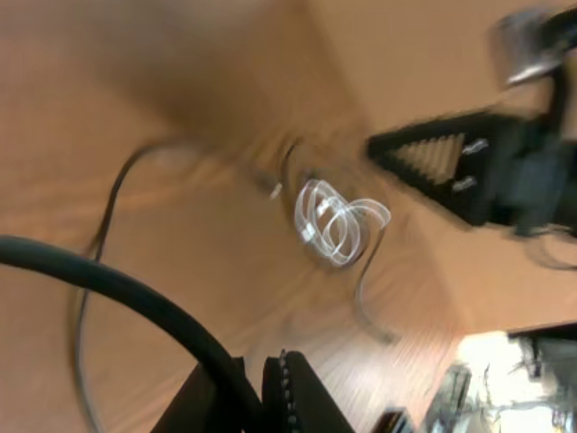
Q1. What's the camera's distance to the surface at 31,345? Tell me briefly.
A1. Looks like 0.327 m.

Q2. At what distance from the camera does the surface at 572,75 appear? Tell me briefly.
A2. 0.266 m or so.

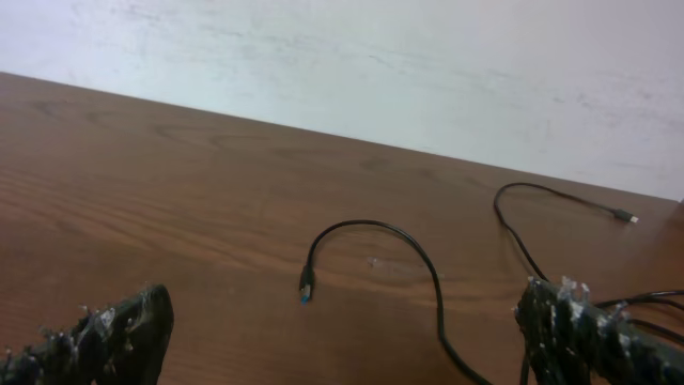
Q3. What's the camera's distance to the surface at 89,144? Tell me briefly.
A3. Looks like 0.463 m.

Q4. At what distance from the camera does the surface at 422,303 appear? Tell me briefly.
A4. 0.318 m or so.

